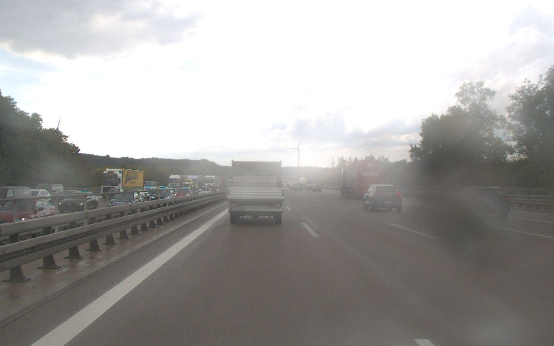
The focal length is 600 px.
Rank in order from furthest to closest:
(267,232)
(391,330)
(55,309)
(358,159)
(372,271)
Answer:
(358,159), (267,232), (372,271), (55,309), (391,330)

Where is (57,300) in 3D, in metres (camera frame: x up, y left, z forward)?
(-1.56, 2.82, 7.63)

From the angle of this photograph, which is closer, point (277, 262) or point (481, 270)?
point (481, 270)

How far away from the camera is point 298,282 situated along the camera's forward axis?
9.41m

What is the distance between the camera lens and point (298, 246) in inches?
578

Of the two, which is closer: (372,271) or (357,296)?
(357,296)

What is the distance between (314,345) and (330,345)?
6.9 inches

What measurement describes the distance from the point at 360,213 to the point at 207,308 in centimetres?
2579

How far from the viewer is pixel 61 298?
7.88 metres

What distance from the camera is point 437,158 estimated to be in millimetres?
77743

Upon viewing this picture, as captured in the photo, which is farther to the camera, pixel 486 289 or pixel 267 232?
pixel 267 232

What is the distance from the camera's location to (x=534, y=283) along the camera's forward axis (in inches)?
377

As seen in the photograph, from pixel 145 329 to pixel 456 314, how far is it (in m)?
3.66

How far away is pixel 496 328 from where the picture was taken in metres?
6.46

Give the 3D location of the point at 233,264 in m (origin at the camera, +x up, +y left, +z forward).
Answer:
(-1.67, 0.84, 11.40)

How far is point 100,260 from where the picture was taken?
1117cm

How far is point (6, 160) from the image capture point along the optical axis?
261 ft

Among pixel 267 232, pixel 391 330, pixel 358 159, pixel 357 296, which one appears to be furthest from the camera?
pixel 358 159

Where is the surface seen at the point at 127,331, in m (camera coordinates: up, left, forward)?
(-1.58, 1.56, 6.21)

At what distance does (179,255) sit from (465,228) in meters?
12.2

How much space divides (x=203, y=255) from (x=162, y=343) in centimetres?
703

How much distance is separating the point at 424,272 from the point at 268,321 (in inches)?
182

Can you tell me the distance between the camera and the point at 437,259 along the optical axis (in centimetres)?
1232
